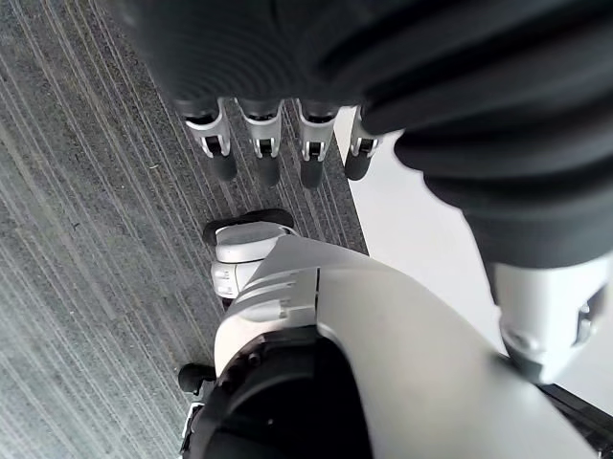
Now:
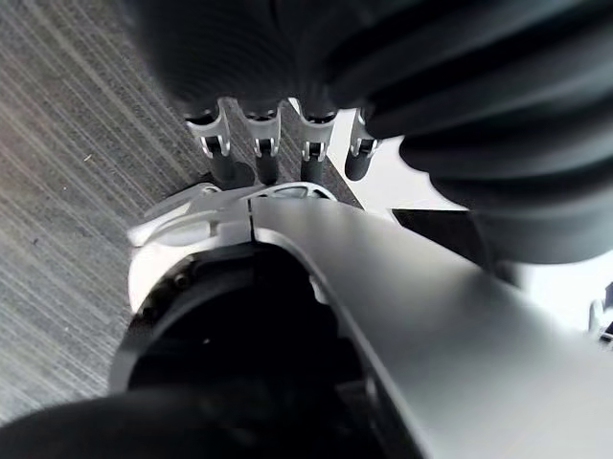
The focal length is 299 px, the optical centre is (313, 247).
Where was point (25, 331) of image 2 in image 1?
[32, 303]
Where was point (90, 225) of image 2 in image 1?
[132, 225]
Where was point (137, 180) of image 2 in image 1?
[190, 198]
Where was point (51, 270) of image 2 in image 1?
[80, 254]
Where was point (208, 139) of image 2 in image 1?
on the gripper
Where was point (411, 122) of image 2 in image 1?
on the gripper
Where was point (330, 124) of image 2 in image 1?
on the gripper
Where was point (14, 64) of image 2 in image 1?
[119, 65]
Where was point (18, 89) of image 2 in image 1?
[114, 88]
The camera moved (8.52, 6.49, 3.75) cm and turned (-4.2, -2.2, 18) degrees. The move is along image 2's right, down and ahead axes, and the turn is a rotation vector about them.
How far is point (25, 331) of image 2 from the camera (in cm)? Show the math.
Match in image 1: (32, 303)
Lens distortion: small
Without the rotation = (32, 303) rotated by (4.2, 2.2, -18) degrees = (84, 357)
Disparity in x = 84 - 25 = 59 px
Pixels from centre = 84 - 313 = -229 px
Depth = (focal length * move right - pixels from centre * move ahead) / disparity = (299 * 8.52 - (-229) * 3.75) / 59 = (2547.48 - (-858.75)) / 59 = 3406.23 / 59 = 57.7 cm
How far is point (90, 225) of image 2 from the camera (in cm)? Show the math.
Match in image 1: (132, 225)
Lens distortion: small
Without the rotation = (132, 225) rotated by (4.2, 2.2, -18) degrees = (146, 258)
Disparity in x = 146 - 90 = 56 px
Pixels from centre = 146 - 313 = -167 px
Depth = (focal length * move right - pixels from centre * move ahead) / disparity = (299 * 8.52 - (-167) * 3.75) / 56 = (2547.48 - (-626.25)) / 56 = 3173.73 / 56 = 56.7 cm
